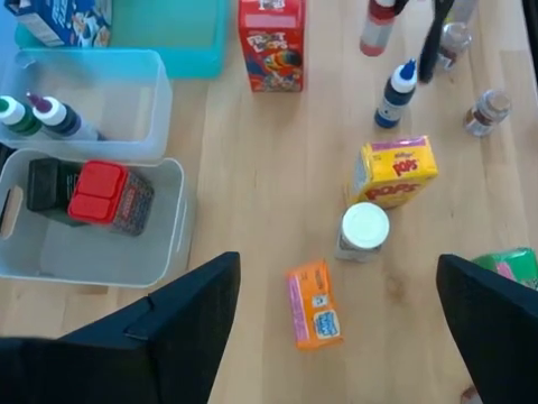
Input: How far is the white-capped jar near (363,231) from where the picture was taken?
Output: About 13.6 in.
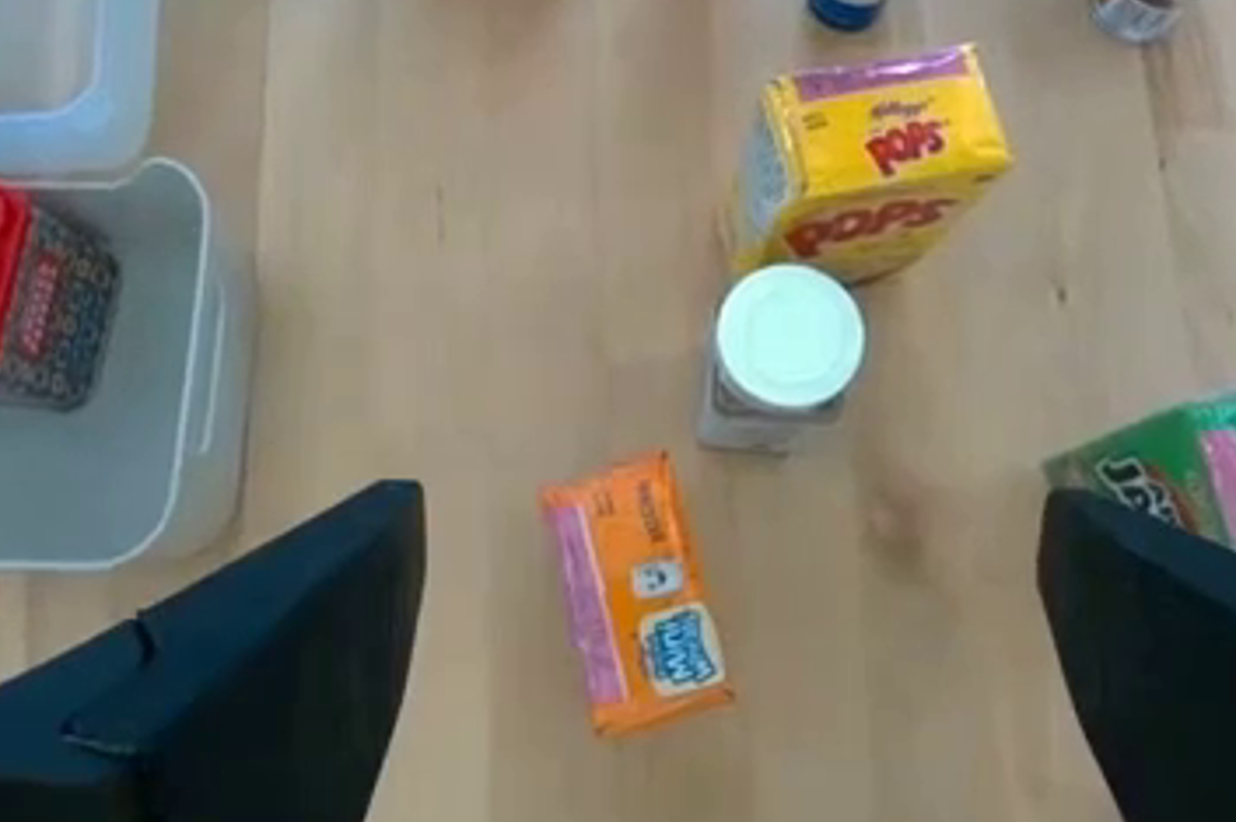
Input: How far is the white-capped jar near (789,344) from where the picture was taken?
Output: About 13.5 in.
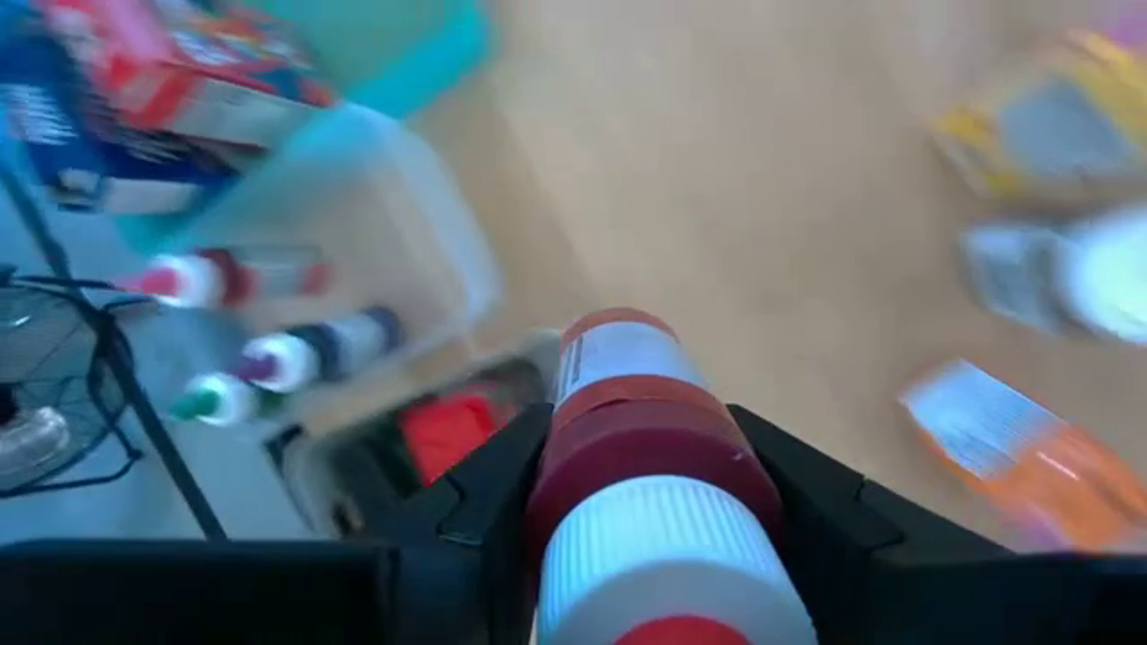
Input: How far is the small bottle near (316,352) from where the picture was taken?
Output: About 12.0 in.
